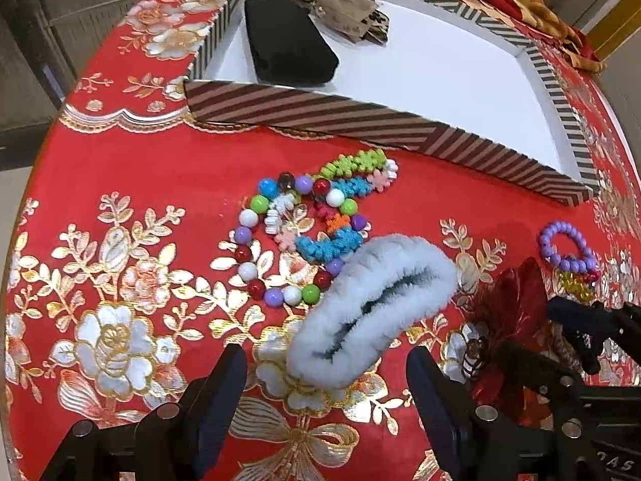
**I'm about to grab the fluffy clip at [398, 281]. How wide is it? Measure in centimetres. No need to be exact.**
Around 3 centimetres across.

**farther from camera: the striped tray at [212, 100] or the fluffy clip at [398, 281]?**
The striped tray is further away.

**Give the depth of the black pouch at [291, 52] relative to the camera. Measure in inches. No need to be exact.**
I'd estimate 6 inches.

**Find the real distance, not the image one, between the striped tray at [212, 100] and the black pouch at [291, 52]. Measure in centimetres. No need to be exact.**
About 6 centimetres.

